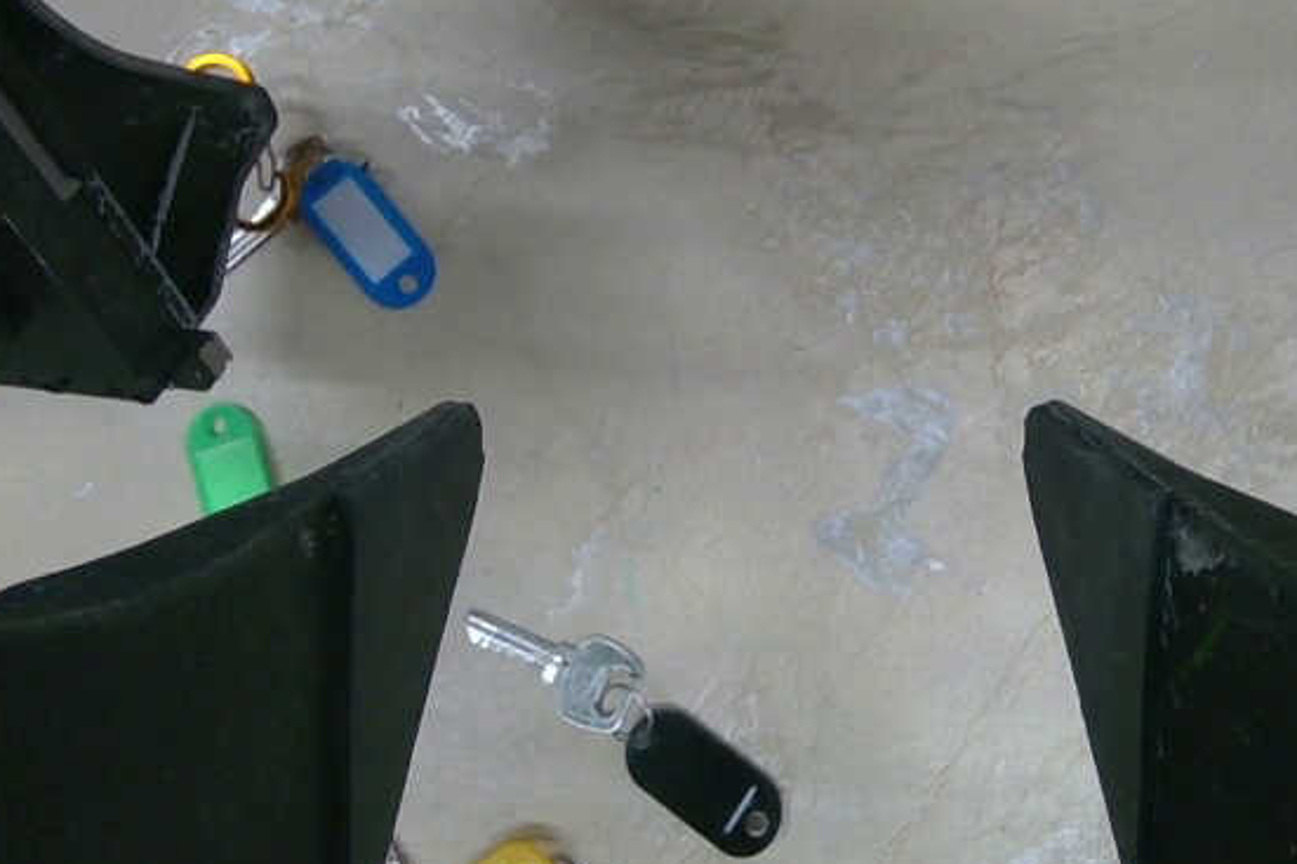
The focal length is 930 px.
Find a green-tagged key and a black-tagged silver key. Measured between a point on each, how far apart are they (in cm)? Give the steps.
Green-tagged key: at (224, 455), depth ~ 26.7 cm
Black-tagged silver key: at (702, 780), depth ~ 25.5 cm
Gap in the image plane ~ 16.6 cm
Depth gap = 26.7 - 25.5 = 1.2 cm
Straight-line distance = sqrt(gap in the image plane**2 + depth gap**2) = sqrt(16.6**2 + 1.2**2) = 16.6 cm
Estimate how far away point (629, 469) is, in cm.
26.5
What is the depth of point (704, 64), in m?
0.270
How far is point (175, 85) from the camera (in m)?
0.211
